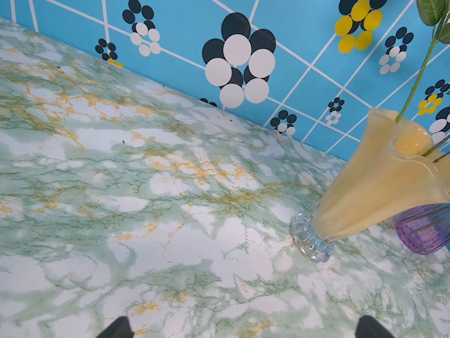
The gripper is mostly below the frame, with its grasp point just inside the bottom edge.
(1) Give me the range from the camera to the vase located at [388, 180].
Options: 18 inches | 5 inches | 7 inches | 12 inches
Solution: 12 inches
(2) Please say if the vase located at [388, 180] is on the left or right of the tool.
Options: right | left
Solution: right
